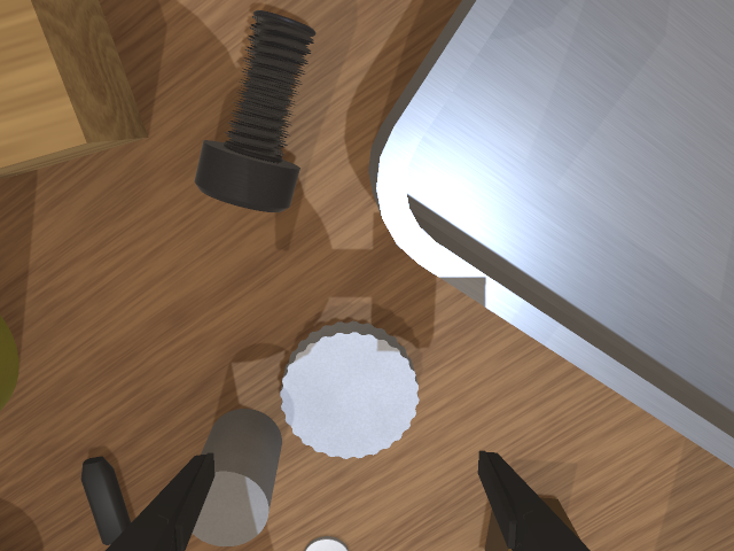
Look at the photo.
Input: Please tell me the depth of the cylinder located at <240, 478> as seen from the camera. Give it in centimeters. Leave out the unit.
Output: 18.5
Input: Farther one, the plug located at <104, 498> or the bolt located at <257, 137>?
Output: plug
Input: Could you estimate how far the cap located at <349, 390> is from the camera? Give it in centimeters. Leave out the unit.
Output: 21.1
Input: what is the distance from camera to the spot at <553, 392> minus the distance to the spot at <263, 152>
Give it in centimeters. Leave out the unit.
Output: 4.8
